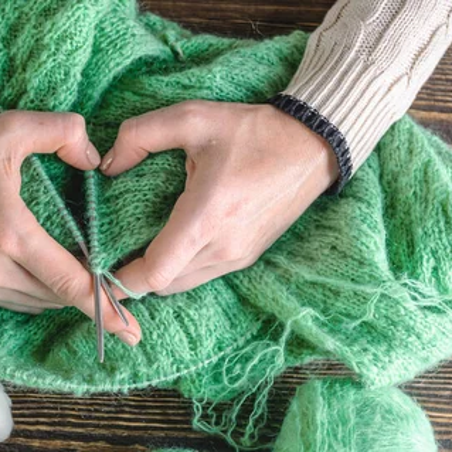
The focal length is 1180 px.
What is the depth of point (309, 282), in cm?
82.1
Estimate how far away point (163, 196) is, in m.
0.815
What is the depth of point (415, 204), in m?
0.833
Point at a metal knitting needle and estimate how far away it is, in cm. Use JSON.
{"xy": [98, 319], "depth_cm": 77.9}
